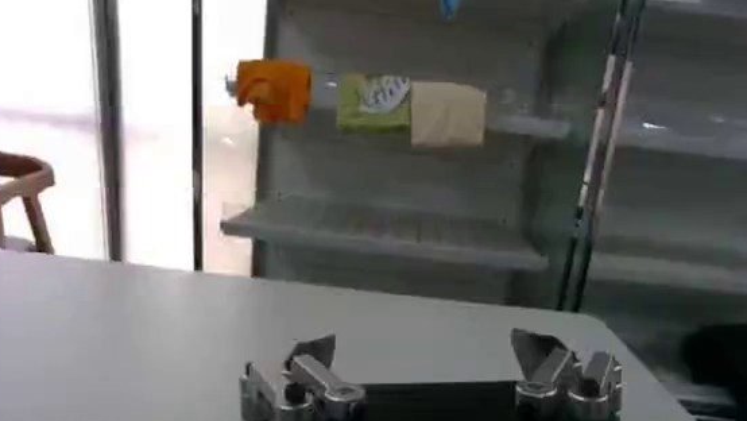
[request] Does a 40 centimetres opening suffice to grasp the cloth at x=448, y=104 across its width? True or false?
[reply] true
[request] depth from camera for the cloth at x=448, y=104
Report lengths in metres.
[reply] approximately 1.135 metres
